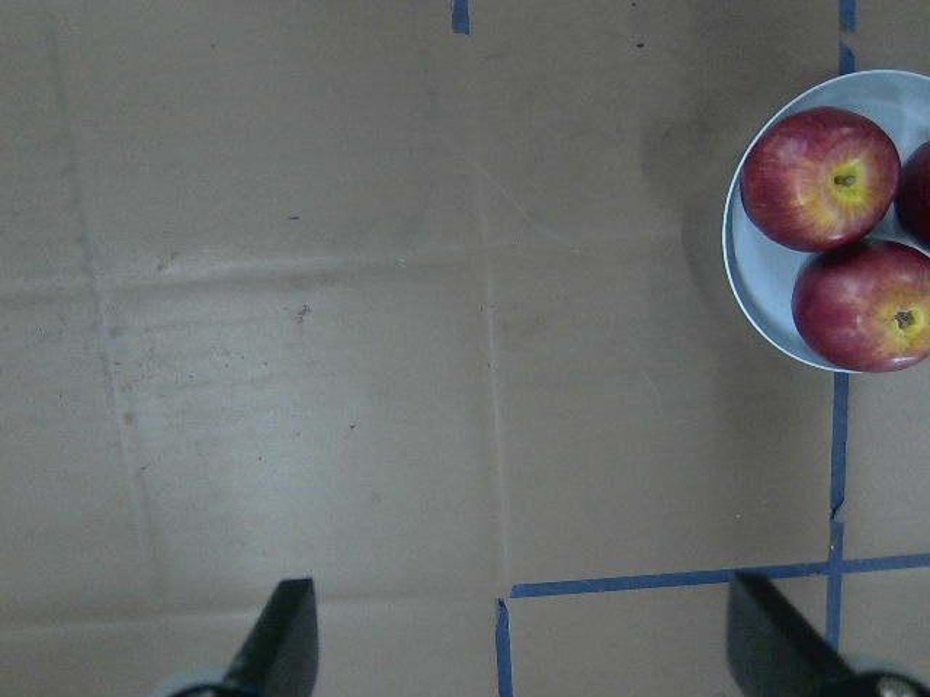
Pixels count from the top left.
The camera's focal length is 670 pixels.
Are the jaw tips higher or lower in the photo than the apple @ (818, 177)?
lower

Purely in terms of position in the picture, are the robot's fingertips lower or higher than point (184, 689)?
higher

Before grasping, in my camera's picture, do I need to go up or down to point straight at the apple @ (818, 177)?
up

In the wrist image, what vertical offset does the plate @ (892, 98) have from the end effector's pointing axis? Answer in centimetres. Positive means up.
18.4

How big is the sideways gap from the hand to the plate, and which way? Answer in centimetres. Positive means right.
24.2

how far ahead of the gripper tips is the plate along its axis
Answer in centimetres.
26.7

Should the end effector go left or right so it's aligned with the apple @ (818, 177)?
right

